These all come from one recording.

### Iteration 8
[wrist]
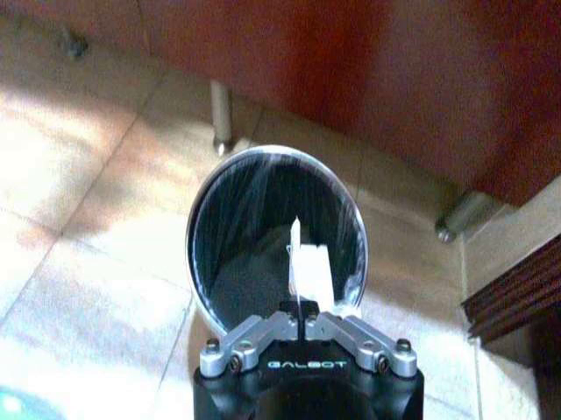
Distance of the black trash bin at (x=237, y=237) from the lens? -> Depth: 0.497 m.
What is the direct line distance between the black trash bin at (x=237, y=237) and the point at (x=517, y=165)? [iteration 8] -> Roughly 0.502 m.

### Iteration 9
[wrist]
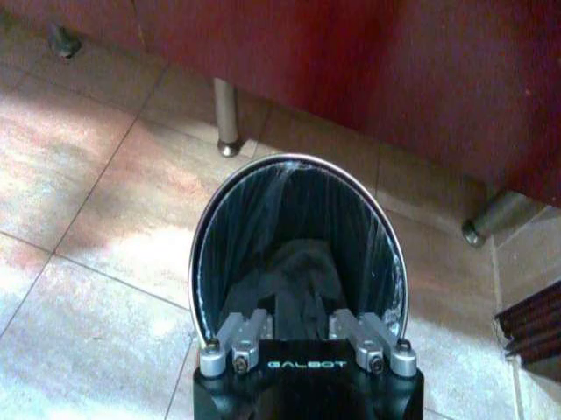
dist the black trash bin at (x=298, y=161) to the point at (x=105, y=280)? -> Estimated: 0.431 m.
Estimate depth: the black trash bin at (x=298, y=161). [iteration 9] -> Around 0.345 m.
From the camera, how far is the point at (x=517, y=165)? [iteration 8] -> It's roughly 0.498 m from the lens.
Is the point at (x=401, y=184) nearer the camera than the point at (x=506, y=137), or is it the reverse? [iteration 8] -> That's the point at (x=506, y=137).
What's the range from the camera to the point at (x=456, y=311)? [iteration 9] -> Somewhere near 0.590 m.
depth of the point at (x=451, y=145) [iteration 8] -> Estimated at 0.509 m.
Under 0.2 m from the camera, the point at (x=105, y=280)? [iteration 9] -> No.
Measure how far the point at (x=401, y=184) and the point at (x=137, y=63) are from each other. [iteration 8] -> Around 0.812 m.
